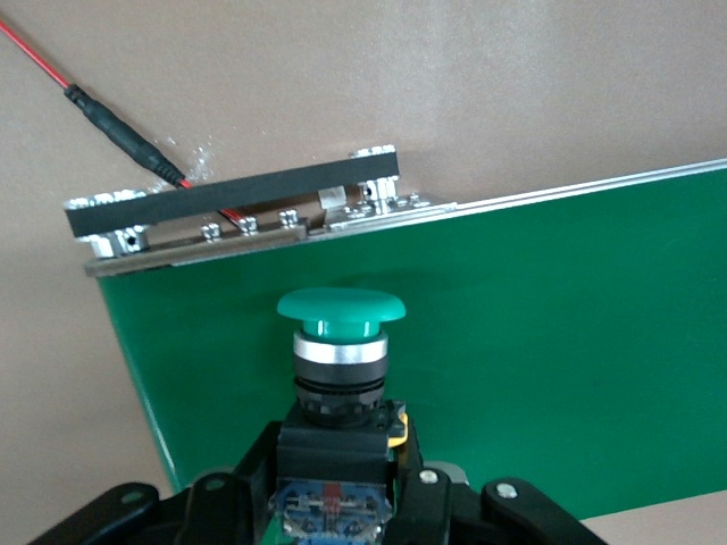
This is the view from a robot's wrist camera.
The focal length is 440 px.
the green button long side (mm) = 37
